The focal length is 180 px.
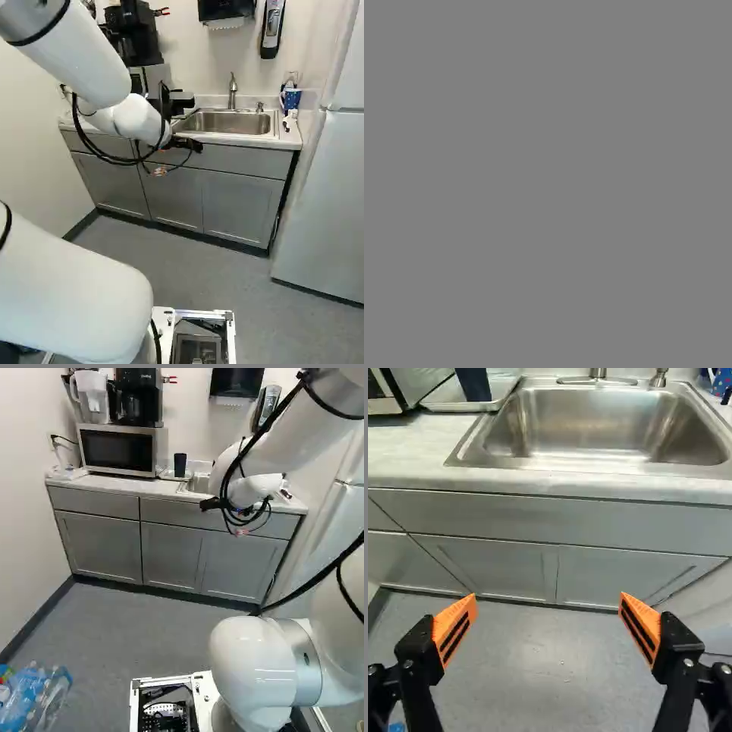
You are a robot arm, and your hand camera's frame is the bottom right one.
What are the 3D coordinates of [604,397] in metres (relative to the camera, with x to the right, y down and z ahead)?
(0.175, -0.488, 0.596)

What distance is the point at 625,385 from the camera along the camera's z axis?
581 mm

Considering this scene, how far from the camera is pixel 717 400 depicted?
530 mm

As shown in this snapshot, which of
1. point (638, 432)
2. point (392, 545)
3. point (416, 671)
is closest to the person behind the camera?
point (416, 671)

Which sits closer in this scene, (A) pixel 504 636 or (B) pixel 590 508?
(B) pixel 590 508

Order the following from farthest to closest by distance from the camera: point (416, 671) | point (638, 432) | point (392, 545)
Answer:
point (638, 432), point (392, 545), point (416, 671)

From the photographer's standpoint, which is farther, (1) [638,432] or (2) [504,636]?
(2) [504,636]

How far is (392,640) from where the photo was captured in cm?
93.6

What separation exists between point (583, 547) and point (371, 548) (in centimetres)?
73.5

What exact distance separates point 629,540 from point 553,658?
75.4 centimetres

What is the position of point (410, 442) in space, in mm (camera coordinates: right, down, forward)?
(-322, -248, 417)

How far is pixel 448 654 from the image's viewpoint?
0.418 feet

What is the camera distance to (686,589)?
648 millimetres

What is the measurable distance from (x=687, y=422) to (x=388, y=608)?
63.26 inches

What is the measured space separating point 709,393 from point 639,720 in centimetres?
126.4

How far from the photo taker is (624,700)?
81.1cm

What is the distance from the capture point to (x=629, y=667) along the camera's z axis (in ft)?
2.899

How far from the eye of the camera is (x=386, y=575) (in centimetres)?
86.4

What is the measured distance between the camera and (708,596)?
0.558 metres

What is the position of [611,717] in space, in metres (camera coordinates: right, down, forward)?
(0.274, 0.750, 0.777)

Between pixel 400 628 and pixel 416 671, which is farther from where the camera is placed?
pixel 400 628

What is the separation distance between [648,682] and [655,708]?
0.104 m

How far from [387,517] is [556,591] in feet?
2.044
